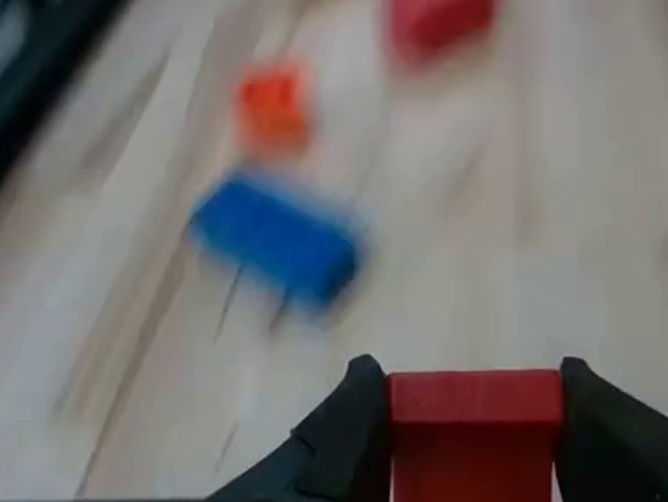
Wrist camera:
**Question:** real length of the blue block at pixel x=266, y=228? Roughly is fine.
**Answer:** 62 millimeters.

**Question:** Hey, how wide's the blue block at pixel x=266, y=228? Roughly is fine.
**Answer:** 32 millimeters.

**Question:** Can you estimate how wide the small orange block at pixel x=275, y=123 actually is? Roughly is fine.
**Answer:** 32 millimeters.

